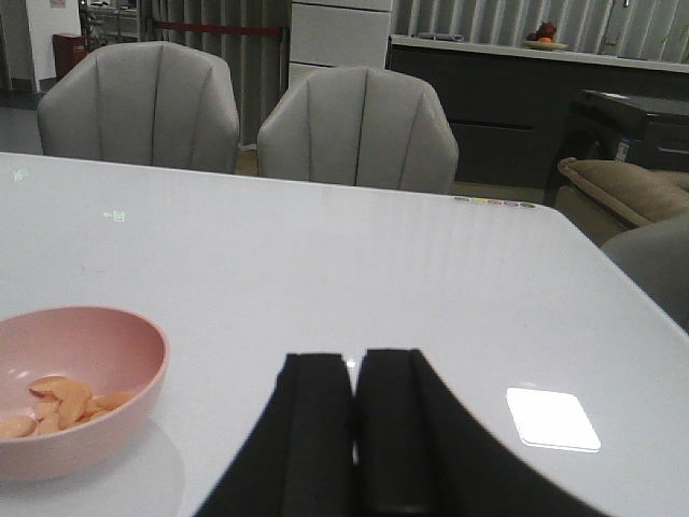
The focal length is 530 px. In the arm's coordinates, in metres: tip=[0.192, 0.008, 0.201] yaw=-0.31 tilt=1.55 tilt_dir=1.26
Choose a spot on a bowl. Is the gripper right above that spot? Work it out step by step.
Bowl: at (111, 349)
Where the gripper would land: (355, 391)
Offset right in the picture ≈ -0.162 m
Offset up in the picture ≈ 0.228 m
Picture right, in the arm's axes = (cos(yaw), sin(yaw)) = (cos(-0.31), sin(-0.31)) = (0.952, -0.305)
Picture up, in the arm's axes = (-sin(yaw), cos(yaw)) = (0.305, 0.952)
Move = offset right × picture right + offset up × picture up = -0.162 × (0.952, -0.305) + 0.228 × (0.305, 0.952) = (-0.085, 0.266) m
Goal = tip + move = (0.192, 0.008) + (-0.085, 0.266) = (0.107, 0.274) m
Distance to move = √((-0.085)² + 0.266²) = 0.279 m
Lined up (within 0.02 m)? 0.279 ≥ 0.02, so no
